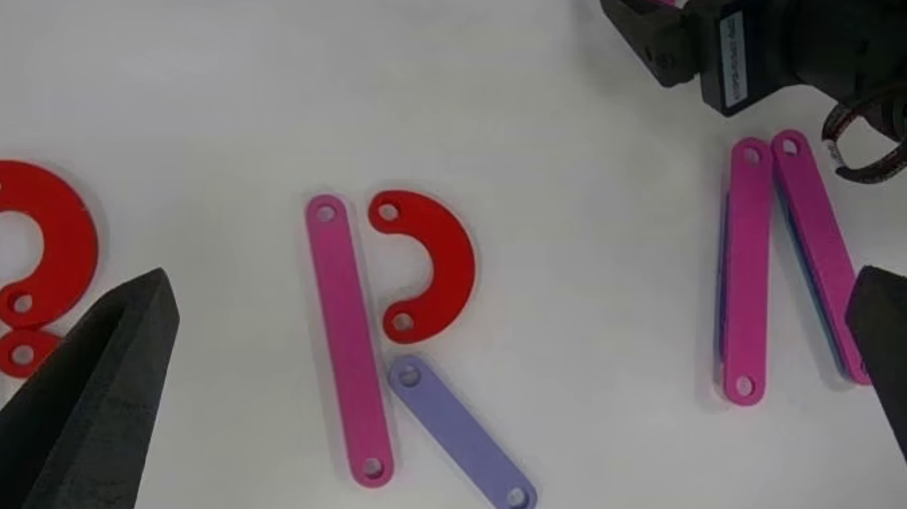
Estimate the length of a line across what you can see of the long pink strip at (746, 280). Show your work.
Physical size ≈ 13.1 cm
Edges: (742, 405), (752, 139)
Apparent size = √((752 - 742)² + (405 - 139)²) = 266 px
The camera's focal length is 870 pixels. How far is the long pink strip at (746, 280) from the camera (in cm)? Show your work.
Depth = focal length · physical size / apparent size = 870 · 13.1 / 266 = 42.8 cm
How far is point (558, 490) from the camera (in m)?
0.38
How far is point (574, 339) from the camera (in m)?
0.40
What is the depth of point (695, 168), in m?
0.42
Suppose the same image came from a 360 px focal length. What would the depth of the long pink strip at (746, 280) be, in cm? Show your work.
Depth = focal length · physical size / apparent size = 360 · 13.1 / 266 = 17.7 cm
